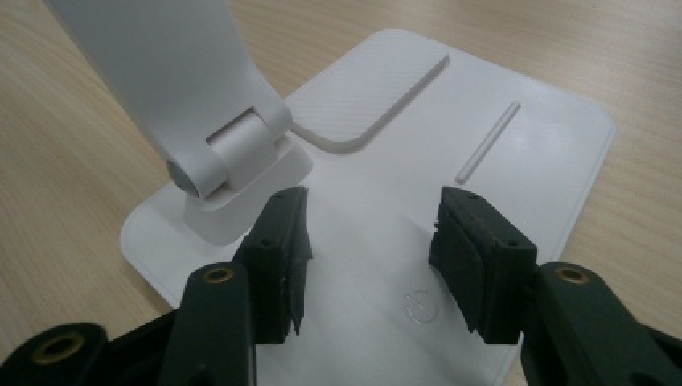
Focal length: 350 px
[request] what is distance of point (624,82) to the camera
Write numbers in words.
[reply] Eighteen centimetres.
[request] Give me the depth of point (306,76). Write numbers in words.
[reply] Twenty centimetres.
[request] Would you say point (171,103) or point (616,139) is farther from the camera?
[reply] Point (616,139).
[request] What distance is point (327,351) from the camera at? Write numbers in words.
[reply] Nine centimetres.
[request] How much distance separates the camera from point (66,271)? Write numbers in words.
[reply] Thirteen centimetres.
